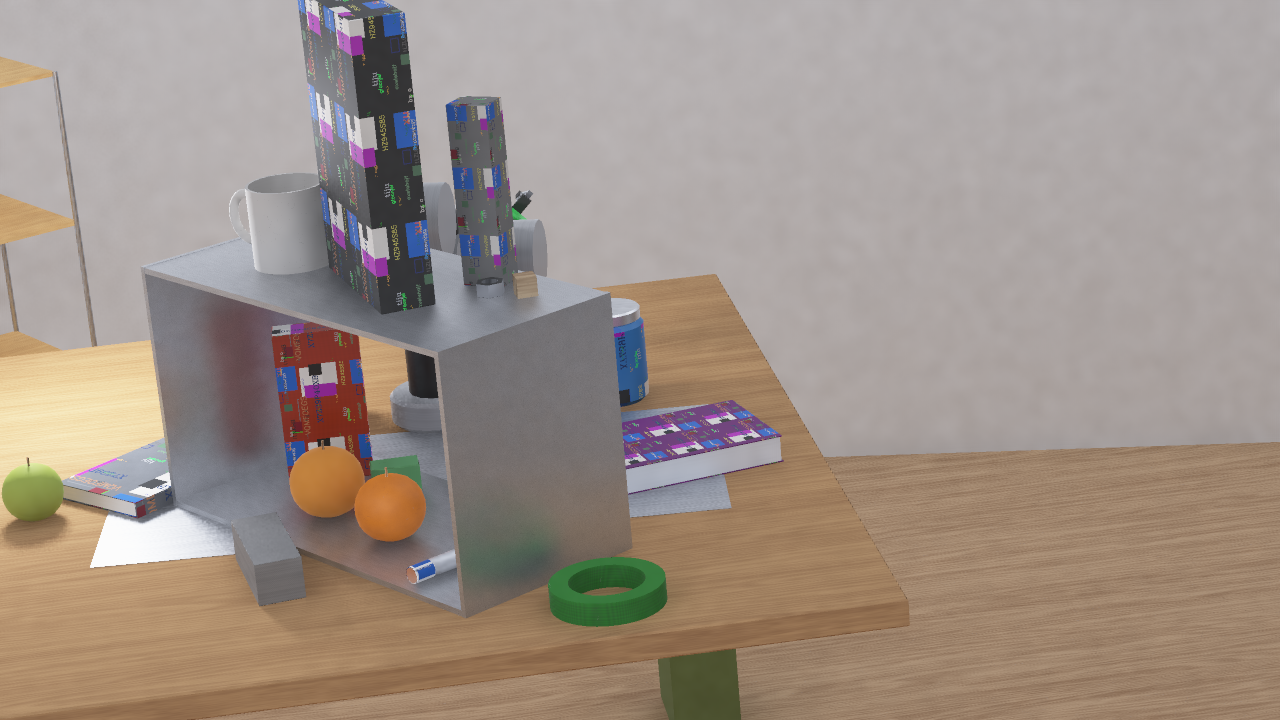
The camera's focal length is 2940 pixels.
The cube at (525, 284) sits 2.91 m from the camera.
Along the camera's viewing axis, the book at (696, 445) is 3.18 m out.
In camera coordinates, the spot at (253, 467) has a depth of 3.27 m.
